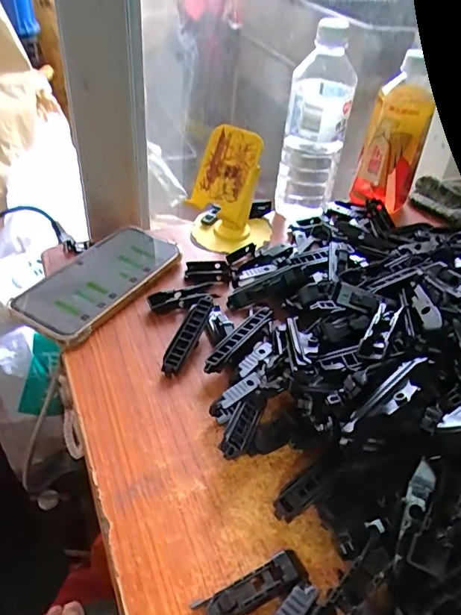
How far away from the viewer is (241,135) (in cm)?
49.5

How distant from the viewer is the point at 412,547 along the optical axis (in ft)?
0.840

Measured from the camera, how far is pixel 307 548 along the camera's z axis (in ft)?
0.985

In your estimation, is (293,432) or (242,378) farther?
(242,378)

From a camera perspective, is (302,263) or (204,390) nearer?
(204,390)

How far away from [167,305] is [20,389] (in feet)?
0.826

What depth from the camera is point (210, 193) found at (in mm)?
513

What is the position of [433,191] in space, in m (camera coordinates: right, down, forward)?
(0.280, -0.160, 0.668)

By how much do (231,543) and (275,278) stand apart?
24.8 centimetres

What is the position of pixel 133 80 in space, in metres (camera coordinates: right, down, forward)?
(-0.100, -0.233, 0.499)

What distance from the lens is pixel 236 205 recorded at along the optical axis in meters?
0.507

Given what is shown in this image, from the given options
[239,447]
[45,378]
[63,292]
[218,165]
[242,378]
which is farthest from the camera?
[45,378]

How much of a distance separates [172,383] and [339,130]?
34.0cm

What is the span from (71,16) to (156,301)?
265 mm

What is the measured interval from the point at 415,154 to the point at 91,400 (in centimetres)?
48.4

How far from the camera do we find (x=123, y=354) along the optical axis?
1.359ft

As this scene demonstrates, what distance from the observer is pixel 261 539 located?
0.302 meters

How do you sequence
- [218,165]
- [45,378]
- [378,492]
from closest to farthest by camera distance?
[378,492] < [218,165] < [45,378]

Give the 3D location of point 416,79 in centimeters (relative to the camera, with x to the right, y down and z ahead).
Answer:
(21.6, -26.5, 56.2)

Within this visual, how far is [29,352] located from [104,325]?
19.6cm

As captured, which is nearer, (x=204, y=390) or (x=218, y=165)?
(x=204, y=390)

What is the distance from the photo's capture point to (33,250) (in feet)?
2.164

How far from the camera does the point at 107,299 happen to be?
446mm
